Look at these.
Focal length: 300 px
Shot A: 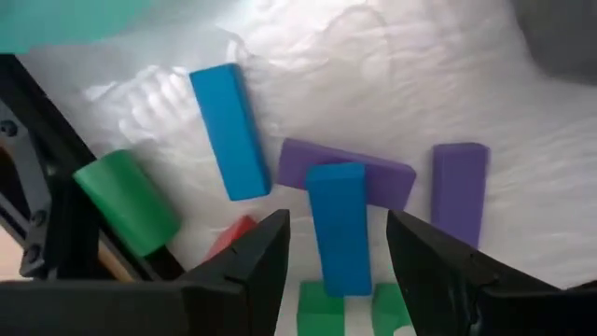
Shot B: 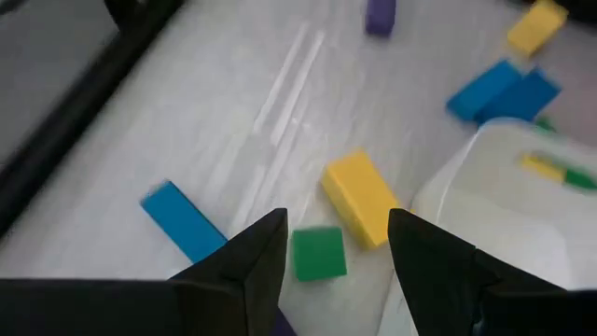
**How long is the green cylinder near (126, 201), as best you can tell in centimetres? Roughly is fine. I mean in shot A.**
6 cm, roughly.

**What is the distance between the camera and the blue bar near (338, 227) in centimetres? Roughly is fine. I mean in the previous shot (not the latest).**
17 cm or so.

